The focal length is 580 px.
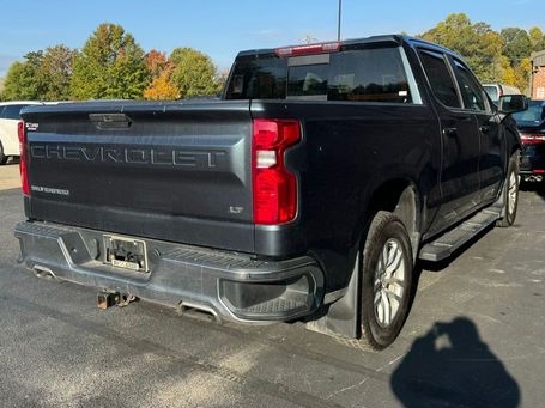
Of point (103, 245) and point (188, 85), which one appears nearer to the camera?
point (103, 245)

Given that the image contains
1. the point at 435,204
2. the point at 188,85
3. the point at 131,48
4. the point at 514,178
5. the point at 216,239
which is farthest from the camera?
the point at 188,85

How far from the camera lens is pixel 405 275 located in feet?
13.2

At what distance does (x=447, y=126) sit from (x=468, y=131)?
643 mm

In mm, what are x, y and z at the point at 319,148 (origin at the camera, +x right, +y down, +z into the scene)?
(241, -286, 2978)

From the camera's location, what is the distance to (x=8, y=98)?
168 feet

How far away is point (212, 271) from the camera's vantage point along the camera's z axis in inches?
114

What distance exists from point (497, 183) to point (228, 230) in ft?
14.7

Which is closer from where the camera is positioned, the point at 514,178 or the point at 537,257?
the point at 537,257

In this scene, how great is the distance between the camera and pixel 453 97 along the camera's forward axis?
202 inches

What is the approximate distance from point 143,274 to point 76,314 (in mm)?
1507

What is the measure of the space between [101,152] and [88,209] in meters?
0.41

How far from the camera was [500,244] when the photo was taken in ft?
22.0

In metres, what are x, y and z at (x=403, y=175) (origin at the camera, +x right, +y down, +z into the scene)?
(0.87, -0.19, 3.85)

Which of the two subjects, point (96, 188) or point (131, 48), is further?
point (131, 48)

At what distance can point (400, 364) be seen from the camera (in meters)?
3.64

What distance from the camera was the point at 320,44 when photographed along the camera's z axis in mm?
4816

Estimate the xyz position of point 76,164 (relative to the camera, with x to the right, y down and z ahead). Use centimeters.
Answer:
(-125, -25, 361)

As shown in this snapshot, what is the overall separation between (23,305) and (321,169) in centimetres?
301

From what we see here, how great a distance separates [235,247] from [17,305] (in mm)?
2623

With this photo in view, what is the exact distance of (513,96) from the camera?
6.14 meters

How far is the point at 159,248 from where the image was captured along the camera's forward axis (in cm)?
322

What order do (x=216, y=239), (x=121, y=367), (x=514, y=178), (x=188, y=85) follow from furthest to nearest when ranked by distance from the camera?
(x=188, y=85)
(x=514, y=178)
(x=121, y=367)
(x=216, y=239)
